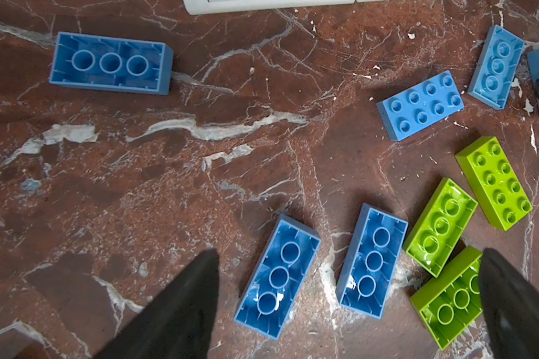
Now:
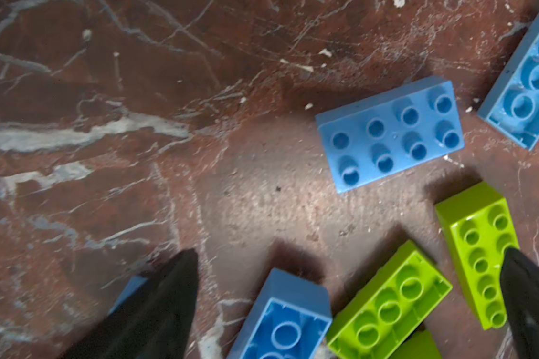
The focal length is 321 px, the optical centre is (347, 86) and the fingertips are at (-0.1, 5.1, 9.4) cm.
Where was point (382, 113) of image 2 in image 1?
[417, 89]
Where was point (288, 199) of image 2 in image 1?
[366, 157]
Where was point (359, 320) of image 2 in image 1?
[423, 234]
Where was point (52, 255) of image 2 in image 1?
[229, 207]
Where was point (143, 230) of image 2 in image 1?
[282, 186]
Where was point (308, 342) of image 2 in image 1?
[395, 241]
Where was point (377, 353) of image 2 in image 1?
[439, 257]
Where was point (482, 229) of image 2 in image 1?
[486, 156]
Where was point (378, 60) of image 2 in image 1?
[405, 69]
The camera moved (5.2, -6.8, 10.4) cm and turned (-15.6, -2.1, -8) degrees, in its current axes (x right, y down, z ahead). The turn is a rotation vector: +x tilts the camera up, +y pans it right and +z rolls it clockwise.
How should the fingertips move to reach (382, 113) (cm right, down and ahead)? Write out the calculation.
Match in image 1: (417, 89)
Lens distortion: small
Corrected for the turn = (417, 89) rotated by (15.6, 2.1, 8) degrees = (437, 11)
Parallax in y = 11 - 113 = -102 px
Pixels from centre = 11 - 86 = -75 px
Depth = (focal length × move down - pixels from centre × move ahead) / parallax = (321 × (-6.8) - (-75) × 10.4) / (-102) = (-2182.8 - (-780)) / (-102) = -1402.8 / (-102) = 13.8 cm
Right of the camera = (x - centre x) × depth / focal length = (382 - 347) × 13.8 / 321 = 1.5 cm
Down from the camera = (y - centre y) × depth / focal length = (113 - 86) × 13.8 / 321 = 1.2 cm
Offset = (right, down, depth) - fingertips = (1.5, 1.2, 13.8) - (-0.1, 5.1, 9.4) = (1.6, -3.9, 4.4) cm
If I closed now, would that point be between the fingertips? no
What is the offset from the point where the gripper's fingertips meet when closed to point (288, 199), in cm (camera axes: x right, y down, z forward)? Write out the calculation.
Match in image 1: (366, 157)
Lens distortion: small
Corrected for the turn = (366, 157) rotated by (15.6, 2.1, 8) degrees = (373, 72)
Parallax in y = 72 - 199 = -127 px
Pixels from centre = 72 - 86 = -14 px
Depth = (focal length × move down - pixels from centre × move ahead) / parallax = (321 × (-6.8) - (-14) × 10.4) / (-127) = (-2182.8 - (-145.6)) / (-127) = -2037.2 / (-127) = 16.0 cm
Right of the camera ≈ -3.0 cm
Down from the camera ≈ 5.2 cm
Offset = (right, down, depth) - fingertips = (-3.0, 5.2, 16.0) - (-0.1, 5.1, 9.4) = (-2.9, 0.1, 6.6) cm
If I closed now, would that point be between the fingertips? no
